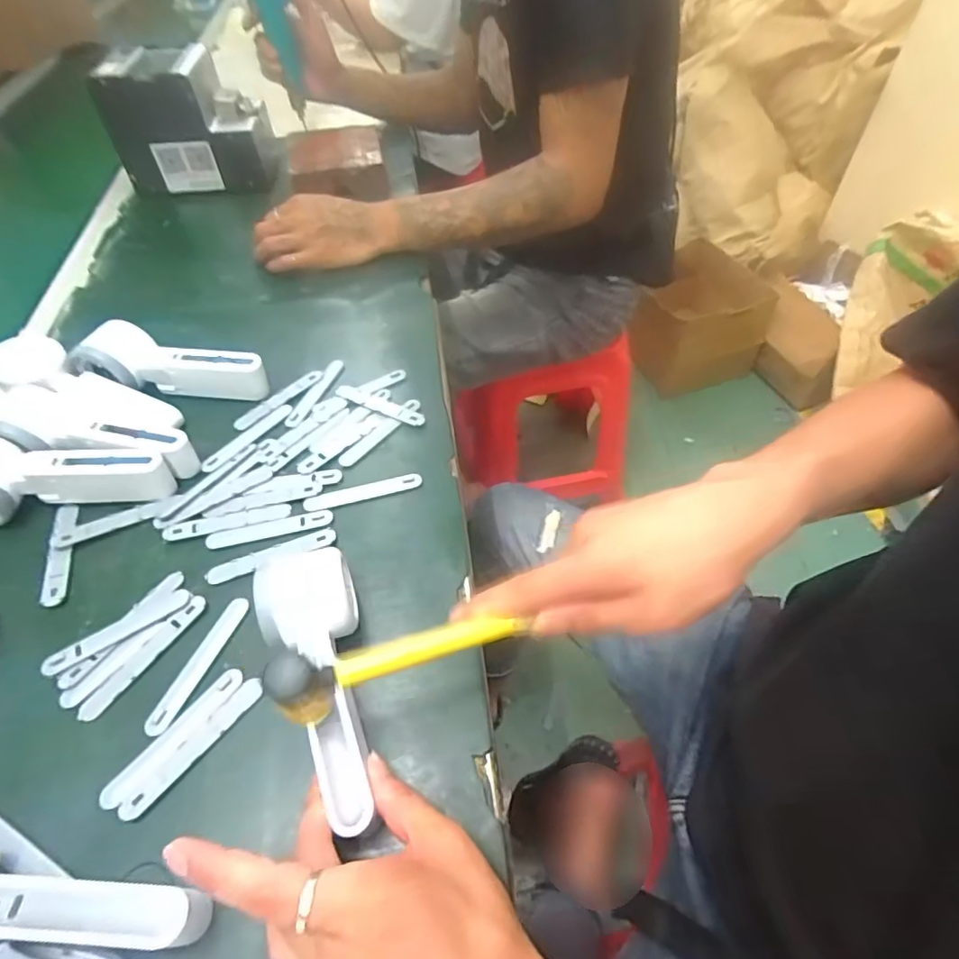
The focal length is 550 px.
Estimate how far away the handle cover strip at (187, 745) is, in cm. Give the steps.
Opposite edges: (256, 682), (120, 819)
Actual span: about 11.6 cm
Apparent span = sqrt((256 - 120)^2 + (819 - 682)^2) = 193 px
Depth = focal length * actual span / apparent span = 550 * 11.6 / 193 = 33.1 cm
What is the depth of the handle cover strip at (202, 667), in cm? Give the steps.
Opposite edges: (245, 599), (148, 737)
Actual span: about 11.1 cm
Apparent span = sqrt((245 - 148)^2 + (737 - 599)^2) = 169 px
Depth = focal length * actual span / apparent span = 550 * 11.1 / 169 = 36.1 cm
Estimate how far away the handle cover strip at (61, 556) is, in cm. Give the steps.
Opposite edges: (68, 505), (51, 608)
Actual span: about 7.8 cm
Apparent span = sqrt((68 - 51)^2 + (608 - 505)^2) = 104 px
Depth = focal length * actual span / apparent span = 550 * 7.8 / 104 = 41.2 cm
